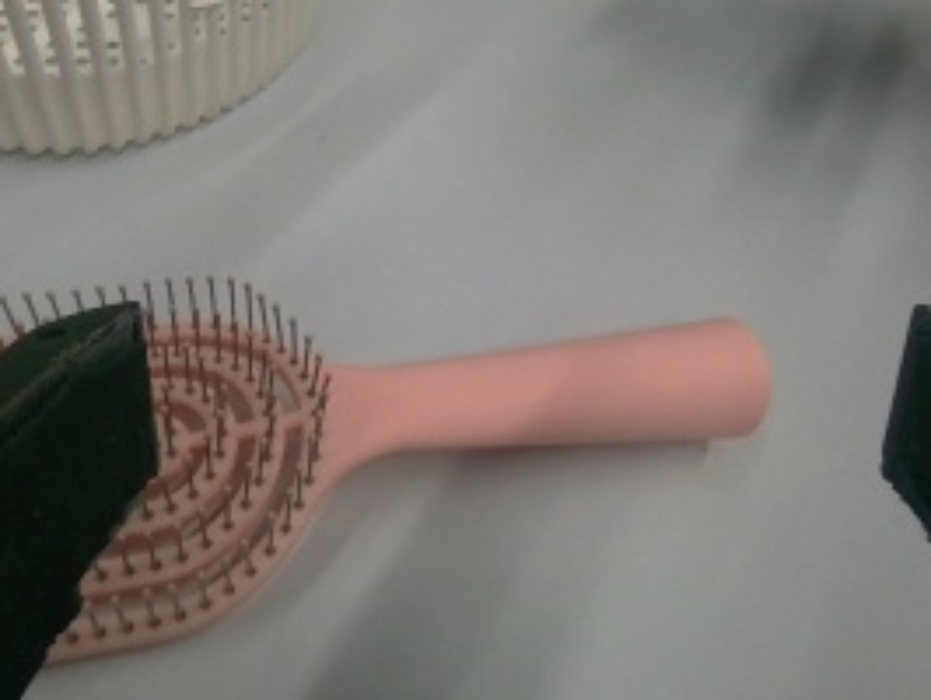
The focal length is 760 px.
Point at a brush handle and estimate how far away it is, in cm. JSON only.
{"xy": [670, 383], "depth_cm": 17.9}
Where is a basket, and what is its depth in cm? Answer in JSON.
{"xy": [68, 1], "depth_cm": 18.1}
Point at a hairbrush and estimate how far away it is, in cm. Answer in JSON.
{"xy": [278, 418], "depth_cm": 16.6}
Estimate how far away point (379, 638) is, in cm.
15.9
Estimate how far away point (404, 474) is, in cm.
18.2
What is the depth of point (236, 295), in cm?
20.4
